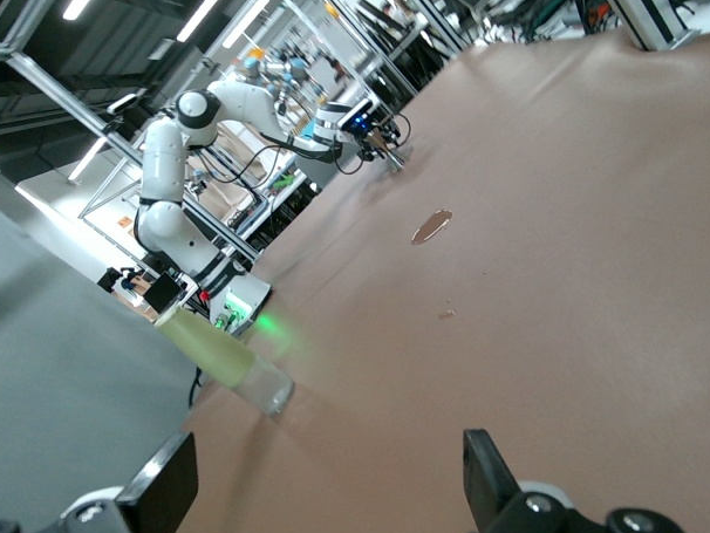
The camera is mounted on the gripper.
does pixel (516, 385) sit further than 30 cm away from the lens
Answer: Yes.
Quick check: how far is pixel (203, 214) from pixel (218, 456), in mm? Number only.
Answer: 1249
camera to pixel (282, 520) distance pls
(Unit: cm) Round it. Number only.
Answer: 53
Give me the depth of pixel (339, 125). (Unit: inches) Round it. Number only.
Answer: 51
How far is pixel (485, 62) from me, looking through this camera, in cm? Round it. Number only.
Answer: 130
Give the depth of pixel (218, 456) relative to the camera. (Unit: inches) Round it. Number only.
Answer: 32
